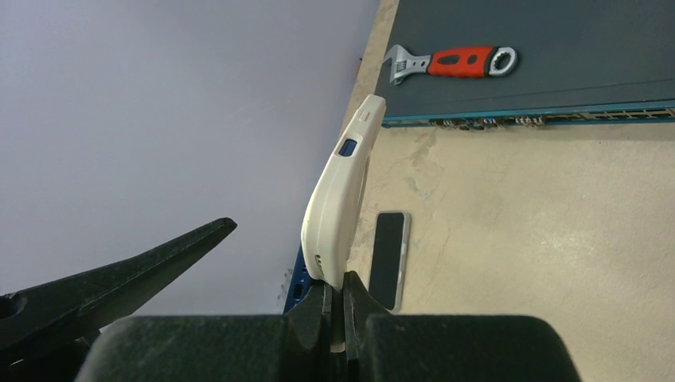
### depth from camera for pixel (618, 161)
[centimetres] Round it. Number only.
31

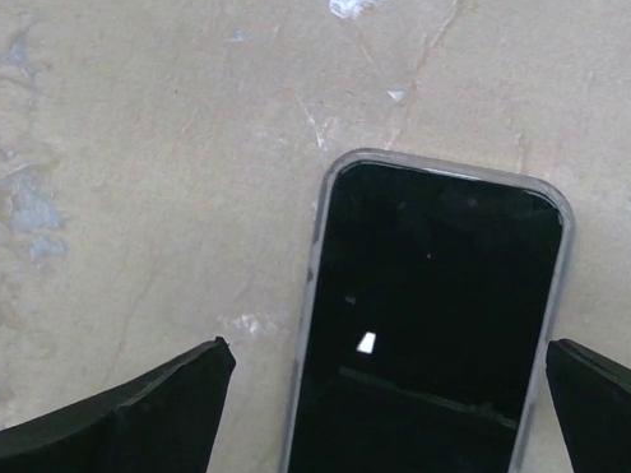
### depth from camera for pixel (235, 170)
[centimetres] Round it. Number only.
19

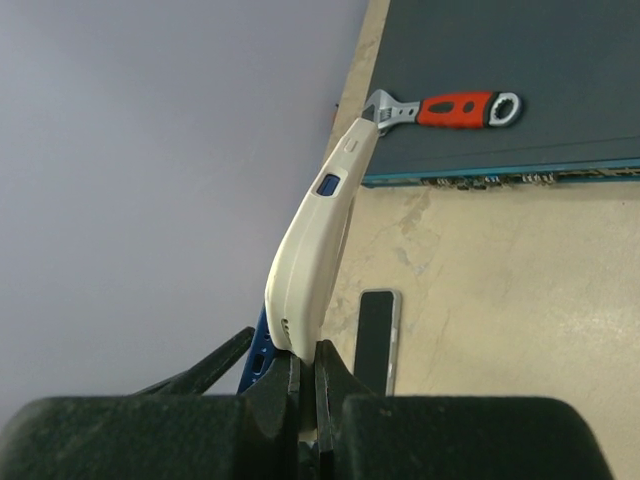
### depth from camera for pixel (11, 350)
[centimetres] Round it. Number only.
64

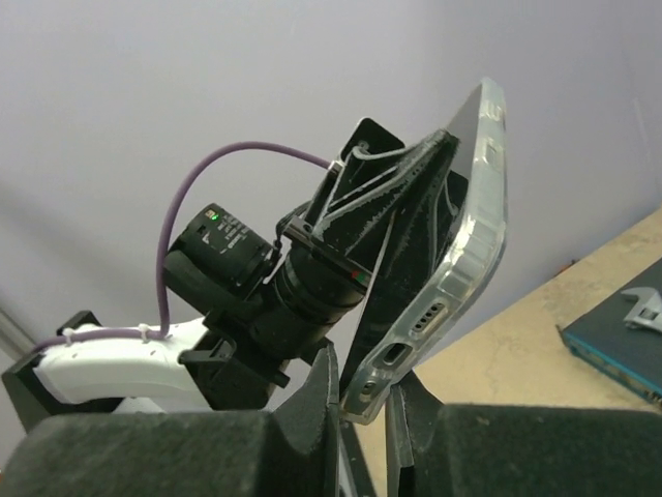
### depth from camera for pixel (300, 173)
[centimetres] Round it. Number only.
69

